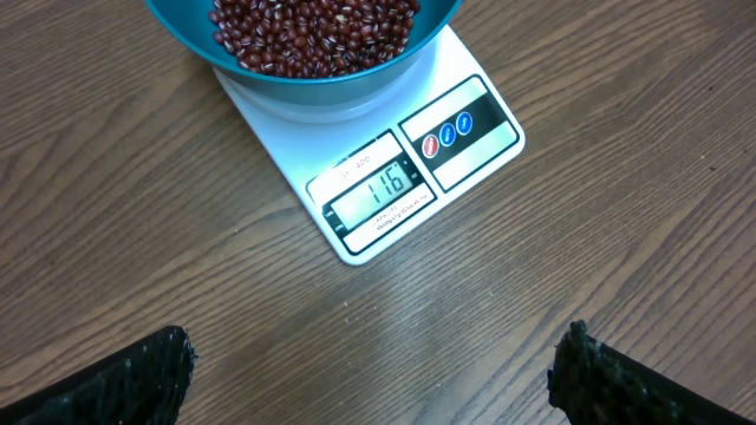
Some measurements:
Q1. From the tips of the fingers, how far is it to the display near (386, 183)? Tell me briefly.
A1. About 6.4 inches.

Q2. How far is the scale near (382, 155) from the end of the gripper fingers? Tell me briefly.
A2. The fingertips are 6.7 inches from the scale near (382, 155).

